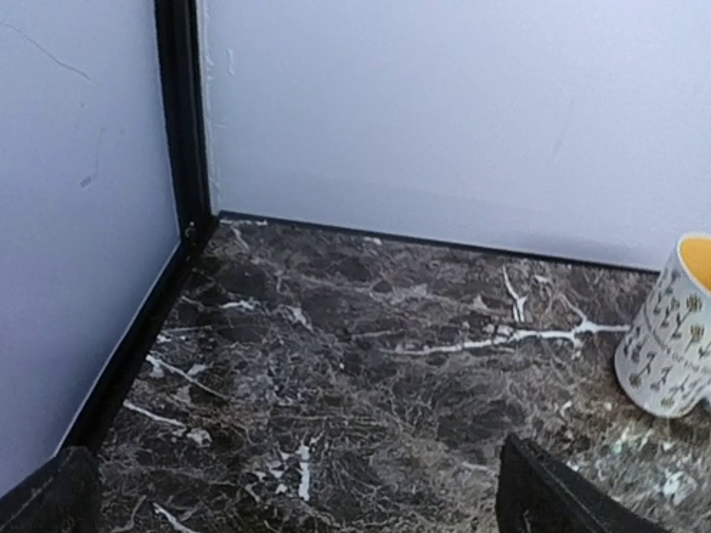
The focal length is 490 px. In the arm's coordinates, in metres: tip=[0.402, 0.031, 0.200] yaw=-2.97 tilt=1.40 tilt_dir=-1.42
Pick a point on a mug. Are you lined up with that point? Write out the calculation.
Mug: pixel (695, 323)
Going straight down, the gripper lands: below the picture
Gap right in the picture ≈ 0.266 m
Gap up in the picture ≈ 0.111 m
Picture right, in the arm's axes = (cos(yaw), sin(yaw)) = (cos(-2.97), sin(-2.97)) = (-0.985, -0.171)
Picture up, in the arm's axes = (-sin(yaw), cos(yaw)) = (0.171, -0.985)
Move = gap right · picture right + gap up · picture up = 0.266 · (-0.985, -0.171) + 0.111 · (0.171, -0.985) = (-0.243, -0.155) m
New position = tip + move = (0.402, 0.031) + (-0.243, -0.155) = (0.159, -0.124) m
Length of the move = √((-0.243)² + (-0.155)²) = 0.288 m
Lined up (within 0.02 m)? 0.288 ≥ 0.02, so no
